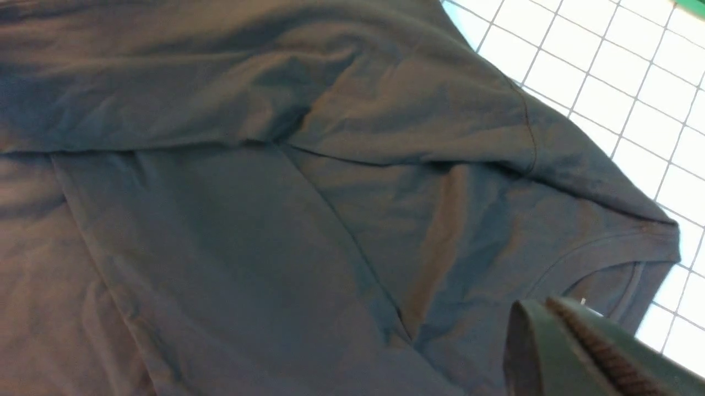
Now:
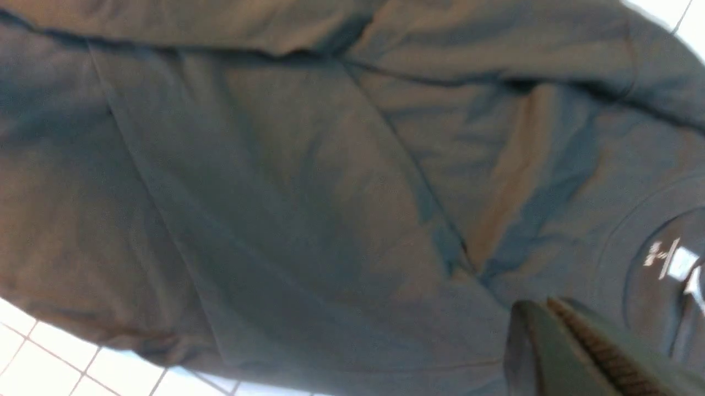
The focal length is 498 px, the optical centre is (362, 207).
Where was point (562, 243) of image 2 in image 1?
[485, 305]
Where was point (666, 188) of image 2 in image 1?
[571, 252]
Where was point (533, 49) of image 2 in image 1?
[450, 135]
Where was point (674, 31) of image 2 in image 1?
[569, 113]
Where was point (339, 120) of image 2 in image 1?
[281, 201]
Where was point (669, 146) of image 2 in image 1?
[571, 215]
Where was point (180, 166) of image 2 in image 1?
[131, 250]
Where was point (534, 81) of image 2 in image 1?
[452, 162]
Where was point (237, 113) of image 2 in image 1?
[185, 198]
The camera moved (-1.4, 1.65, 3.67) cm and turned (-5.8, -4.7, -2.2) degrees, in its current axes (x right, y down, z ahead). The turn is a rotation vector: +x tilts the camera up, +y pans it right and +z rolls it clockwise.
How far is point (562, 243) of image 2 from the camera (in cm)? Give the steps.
Same point in image 1: (485, 305)
Lens distortion: small
With the camera's turn undone = (485, 305) rotated by (5.8, 4.7, 2.2) degrees = (524, 261)
Disparity in x = 524 - 562 = -38 px
Pixels from centre = 524 - 362 = 162 px
Depth = (focal length · move right - pixels from centre · move ahead) / disparity = (498 · (-1.4) - 162 · 3.67) / (-38) = (-697.2 - 594.54) / (-38) = -1291.74 / (-38) = 34.0 cm
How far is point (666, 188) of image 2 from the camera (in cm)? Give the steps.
Same point in image 1: (571, 252)
Lens distortion: small
With the camera's turn undone = (571, 252) rotated by (5.8, 4.7, 2.2) degrees = (619, 211)
Disparity in x = 619 - 666 = -47 px
Pixels from centre = 619 - 362 = 257 px
Depth = (focal length · move right - pixels from centre · move ahead) / disparity = (498 · (-1.4) - 257 · 3.67) / (-47) = (-697.2 - 943.19) / (-47) = -1640.39 / (-47) = 34.9 cm
